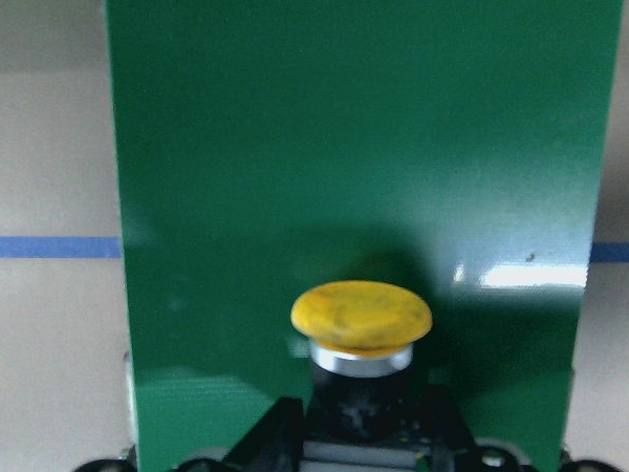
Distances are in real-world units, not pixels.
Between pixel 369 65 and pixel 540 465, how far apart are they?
14.9 centimetres

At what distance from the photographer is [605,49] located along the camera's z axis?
0.459ft

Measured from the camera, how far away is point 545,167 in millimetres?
147

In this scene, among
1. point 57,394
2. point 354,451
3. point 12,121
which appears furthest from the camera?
point 57,394

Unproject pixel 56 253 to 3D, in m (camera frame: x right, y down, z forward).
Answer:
(-0.118, 0.008, 0.225)

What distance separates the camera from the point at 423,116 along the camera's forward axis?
14.3cm

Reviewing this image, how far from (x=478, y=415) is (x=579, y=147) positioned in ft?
0.31

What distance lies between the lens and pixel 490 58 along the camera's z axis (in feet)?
0.46

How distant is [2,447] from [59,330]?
7.2 cm

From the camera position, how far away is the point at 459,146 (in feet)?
0.48

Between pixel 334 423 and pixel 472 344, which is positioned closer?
pixel 334 423

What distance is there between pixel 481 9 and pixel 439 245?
0.229ft

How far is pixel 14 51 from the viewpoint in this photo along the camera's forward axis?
0.20m

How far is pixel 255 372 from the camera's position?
6.26 inches

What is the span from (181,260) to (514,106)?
0.363 ft

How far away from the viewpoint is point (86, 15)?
0.20 metres

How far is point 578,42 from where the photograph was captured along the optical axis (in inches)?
5.49

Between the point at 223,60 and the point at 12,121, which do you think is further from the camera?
the point at 12,121

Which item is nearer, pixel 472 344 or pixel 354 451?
pixel 354 451

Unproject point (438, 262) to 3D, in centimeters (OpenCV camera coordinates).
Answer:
(3.9, 0.8, 15.3)

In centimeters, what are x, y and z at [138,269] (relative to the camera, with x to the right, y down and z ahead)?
(-5.4, 1.0, 15.0)

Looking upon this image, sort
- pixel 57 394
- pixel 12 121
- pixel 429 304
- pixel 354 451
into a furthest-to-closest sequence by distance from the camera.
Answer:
pixel 57 394 > pixel 12 121 > pixel 429 304 > pixel 354 451

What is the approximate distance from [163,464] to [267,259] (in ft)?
0.26
